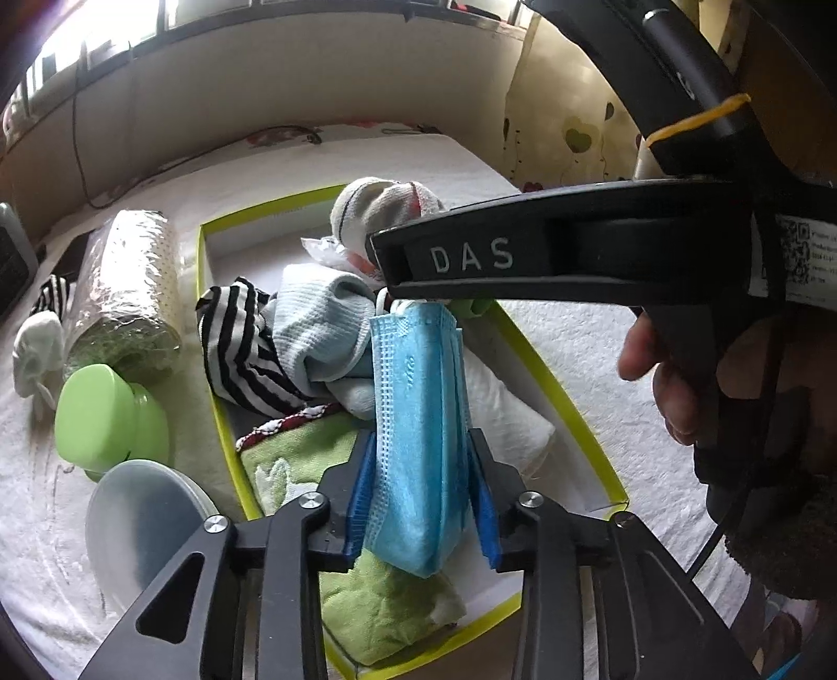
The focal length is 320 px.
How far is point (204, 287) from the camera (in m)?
0.16
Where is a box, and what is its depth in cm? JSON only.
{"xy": [555, 390], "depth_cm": 15.5}
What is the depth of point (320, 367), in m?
0.13
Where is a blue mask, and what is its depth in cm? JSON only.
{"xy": [416, 419], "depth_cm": 9.2}
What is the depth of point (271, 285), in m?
0.20
